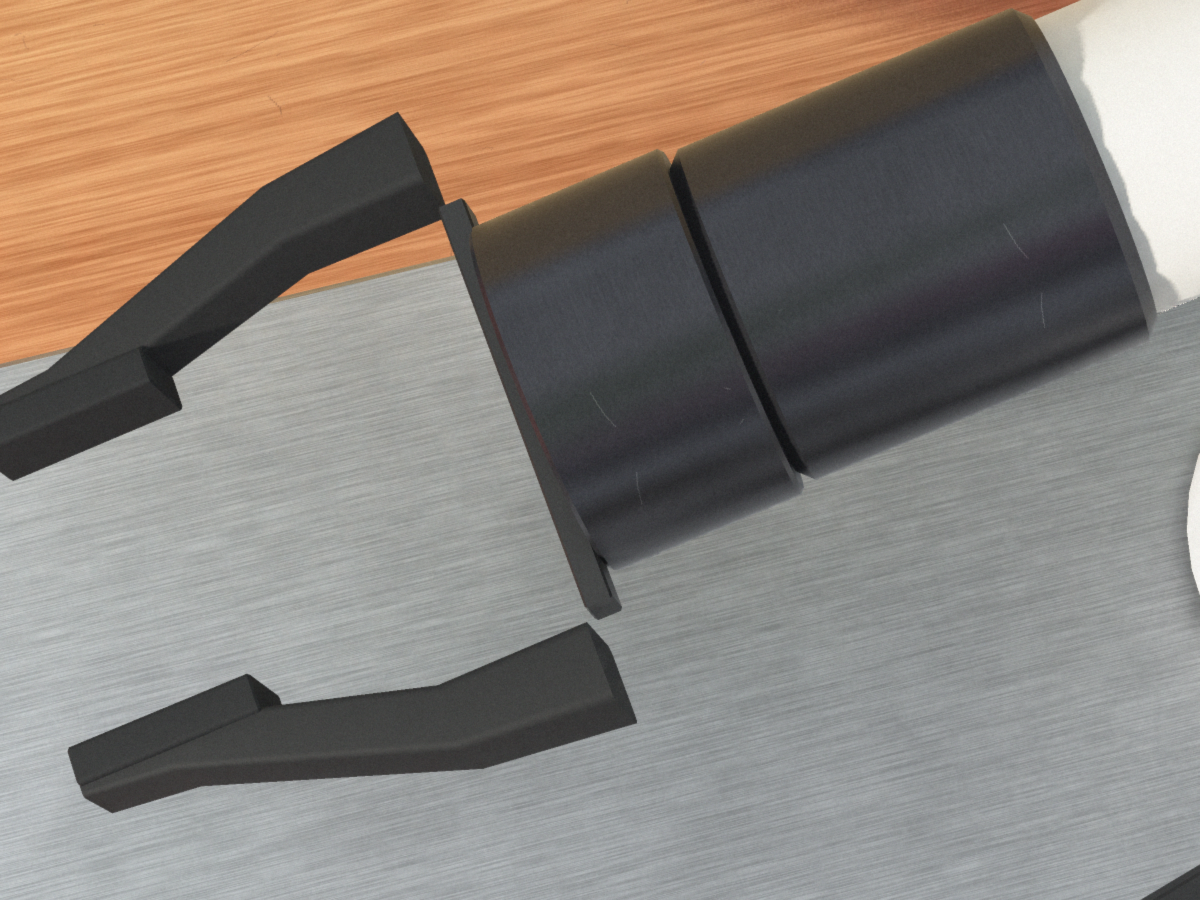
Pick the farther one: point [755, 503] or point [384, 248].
point [384, 248]

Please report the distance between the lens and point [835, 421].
682 mm

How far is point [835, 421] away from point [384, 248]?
678 mm

